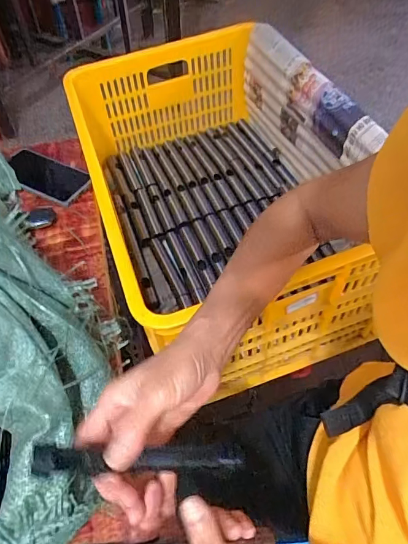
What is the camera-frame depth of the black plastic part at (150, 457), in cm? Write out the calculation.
Edges: (31, 461), (243, 458)
Real size across the view ≈ 14.7 cm
Size in the image = √((243 - 31)² + (461 - 458)²) = 212 px
Focal length ≈ 410 px
Depth = focal length · real size / size in the image = 410 · 14.7 / 212 = 28.4 cm
